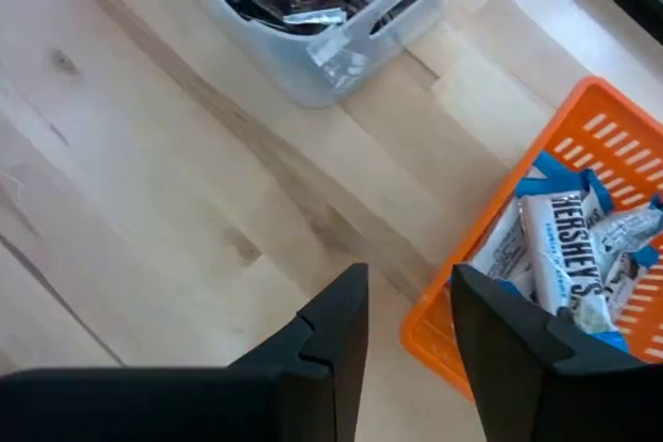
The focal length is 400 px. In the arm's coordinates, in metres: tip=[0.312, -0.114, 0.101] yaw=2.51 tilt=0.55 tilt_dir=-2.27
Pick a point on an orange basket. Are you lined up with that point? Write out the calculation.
Orange basket: pixel (603, 136)
Where the gripper would land: (393, 291)
Error right in the picture ≈ 0.106 m
Error up in the picture ≈ 0.077 m
Picture right, in the arm's axes = (cos(yaw), sin(yaw)) = (cos(2.51), sin(2.51)) = (-0.807, 0.590)
Picture up, in the arm's axes = (-sin(yaw), cos(yaw)) = (-0.590, -0.807)
Move = error right × picture right + error up × picture up = 0.106 × (-0.807, 0.590) + 0.077 × (-0.590, -0.807) = (-0.131, 0.000) m
Goal = tip + move = (0.312, -0.114) + (-0.131, 0.000) = (0.181, -0.114) m
Length of the move = √((-0.131)² + 0.000²) = 0.131 m
Lined up (within 0.02 m)? 0.131 ≥ 0.02, so no
